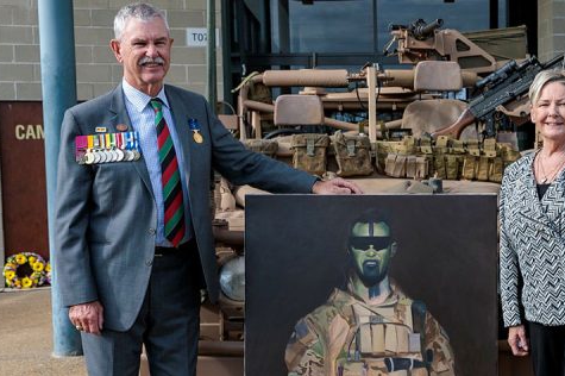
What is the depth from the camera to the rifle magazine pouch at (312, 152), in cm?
461.7
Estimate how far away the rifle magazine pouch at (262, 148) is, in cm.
476.6
